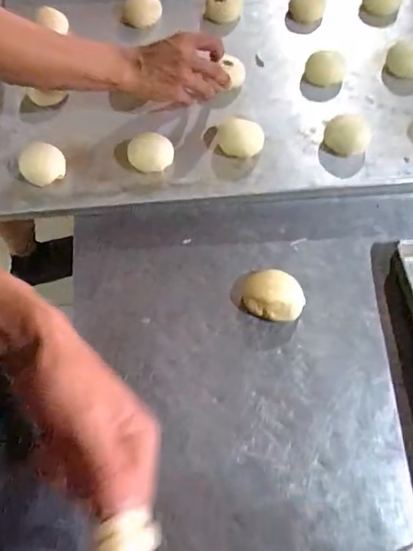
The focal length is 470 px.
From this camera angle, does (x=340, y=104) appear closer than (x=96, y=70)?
No

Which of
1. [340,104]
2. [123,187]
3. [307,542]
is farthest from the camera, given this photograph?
[340,104]

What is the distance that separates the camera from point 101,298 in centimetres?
56.7

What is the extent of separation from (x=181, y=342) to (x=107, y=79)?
341 mm

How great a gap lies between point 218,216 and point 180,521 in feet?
1.142

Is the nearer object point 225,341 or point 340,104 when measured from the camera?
point 225,341

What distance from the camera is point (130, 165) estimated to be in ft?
2.045

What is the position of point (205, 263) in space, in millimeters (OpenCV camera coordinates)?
(-2, -16, 583)

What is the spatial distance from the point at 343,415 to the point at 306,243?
209 mm

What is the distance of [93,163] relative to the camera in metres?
0.631

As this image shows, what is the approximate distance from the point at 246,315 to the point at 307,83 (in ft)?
1.234

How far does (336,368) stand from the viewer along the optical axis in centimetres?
54.2

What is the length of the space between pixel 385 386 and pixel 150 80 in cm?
46.4

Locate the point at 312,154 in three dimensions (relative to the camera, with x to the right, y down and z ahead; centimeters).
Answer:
(14.6, -17.1, 65.4)

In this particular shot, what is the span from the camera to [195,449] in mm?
497

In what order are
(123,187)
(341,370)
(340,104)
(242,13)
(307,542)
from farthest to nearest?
(242,13) → (340,104) → (123,187) → (341,370) → (307,542)

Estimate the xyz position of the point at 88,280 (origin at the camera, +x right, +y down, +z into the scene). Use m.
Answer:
(-0.148, 0.005, 0.574)

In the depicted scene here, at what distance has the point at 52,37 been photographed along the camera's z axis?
516 millimetres

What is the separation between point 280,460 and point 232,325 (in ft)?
0.499

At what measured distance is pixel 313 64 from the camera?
69.0cm

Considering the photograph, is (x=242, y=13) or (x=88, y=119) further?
(x=242, y=13)

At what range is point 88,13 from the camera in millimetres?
760

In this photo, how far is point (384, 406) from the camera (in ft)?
1.715
